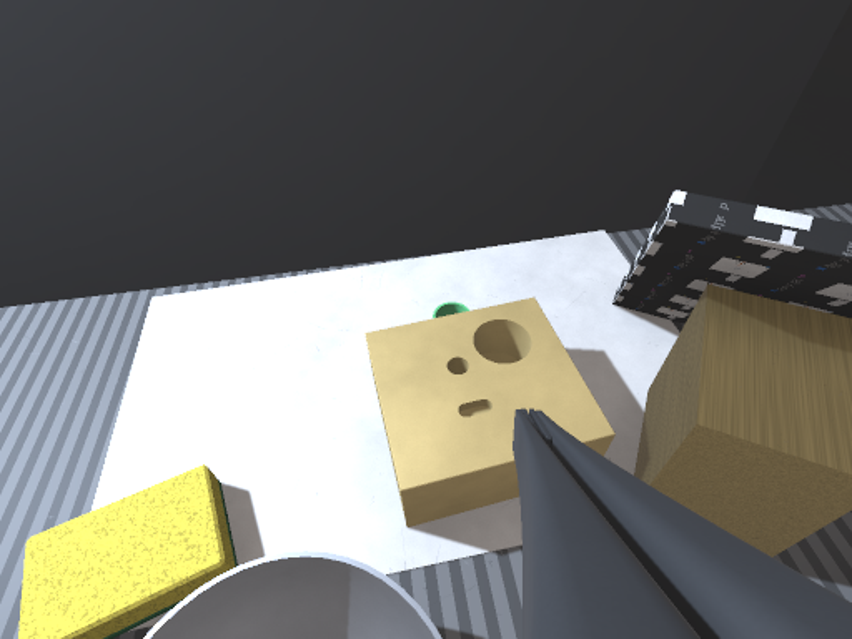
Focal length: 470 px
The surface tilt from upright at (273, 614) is 32 deg.
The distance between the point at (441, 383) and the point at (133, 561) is 8.5 inches.
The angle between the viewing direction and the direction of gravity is 42 deg.
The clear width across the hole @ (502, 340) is 1.7 inches.
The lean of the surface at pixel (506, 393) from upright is 90 deg.
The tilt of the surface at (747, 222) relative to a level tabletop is 36 deg.
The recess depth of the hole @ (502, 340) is 1.6 inches.
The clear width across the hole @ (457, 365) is 0.6 inches.
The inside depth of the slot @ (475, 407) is 0.3 inches.
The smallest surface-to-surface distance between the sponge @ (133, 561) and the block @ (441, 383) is 4.4 inches.
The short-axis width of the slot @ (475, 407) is 0.4 inches.
